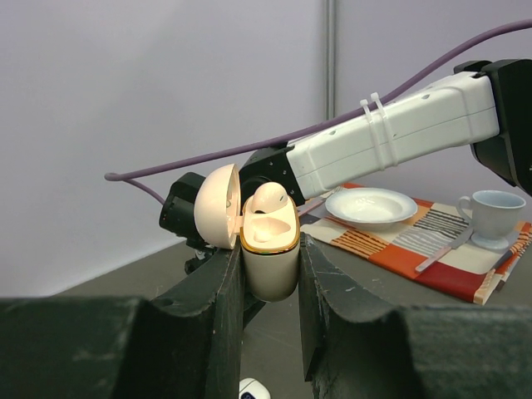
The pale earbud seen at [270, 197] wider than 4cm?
no
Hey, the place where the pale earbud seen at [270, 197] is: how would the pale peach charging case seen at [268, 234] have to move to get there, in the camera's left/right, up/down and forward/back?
0.1cm right / 1.4cm up / 1.6cm forward
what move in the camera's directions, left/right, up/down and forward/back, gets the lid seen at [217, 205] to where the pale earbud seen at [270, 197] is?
1.8cm right / 0.3cm up / 2.4cm forward
